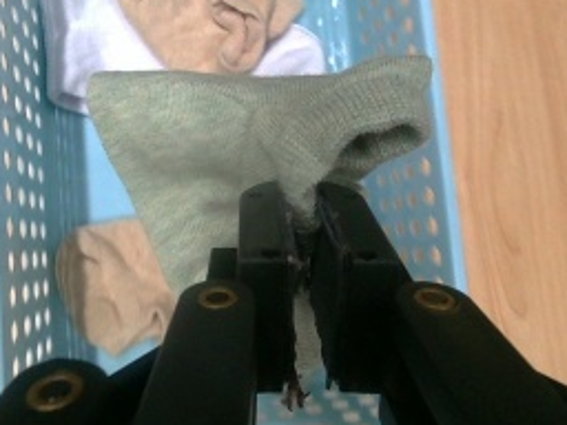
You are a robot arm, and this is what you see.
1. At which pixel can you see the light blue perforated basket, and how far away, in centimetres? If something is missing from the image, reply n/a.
(12, 211), 20.4 centimeters
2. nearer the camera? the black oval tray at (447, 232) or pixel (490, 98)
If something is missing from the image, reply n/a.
n/a
